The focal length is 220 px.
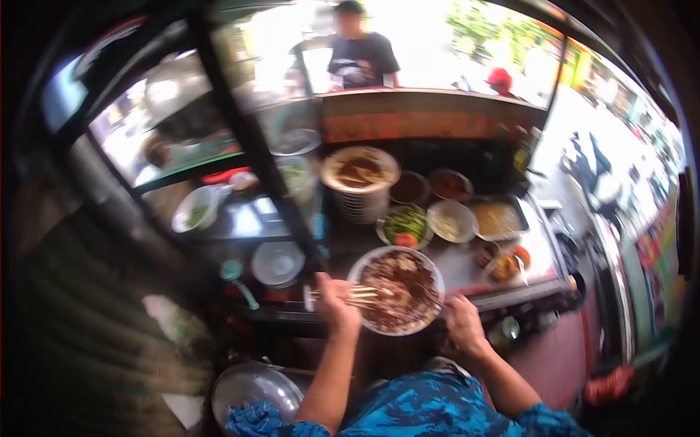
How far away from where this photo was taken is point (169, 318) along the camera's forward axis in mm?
456

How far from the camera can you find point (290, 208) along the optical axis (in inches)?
16.22

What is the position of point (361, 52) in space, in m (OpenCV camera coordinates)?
(0.064, -0.992, 1.015)

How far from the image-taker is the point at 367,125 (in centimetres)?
67.7

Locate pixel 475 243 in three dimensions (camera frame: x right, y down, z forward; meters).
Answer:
(0.407, 0.065, 0.648)

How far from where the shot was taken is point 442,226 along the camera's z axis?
663 millimetres

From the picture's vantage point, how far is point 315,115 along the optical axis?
0.62 metres

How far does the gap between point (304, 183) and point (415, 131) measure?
0.44 meters

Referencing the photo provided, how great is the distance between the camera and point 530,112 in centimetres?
50.8

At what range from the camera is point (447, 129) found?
2.157 ft

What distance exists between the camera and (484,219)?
2.096 ft

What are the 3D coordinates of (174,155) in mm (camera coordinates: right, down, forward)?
(-394, -151, 366)

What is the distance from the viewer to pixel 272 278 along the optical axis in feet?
1.97

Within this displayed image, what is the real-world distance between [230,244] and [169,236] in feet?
0.71
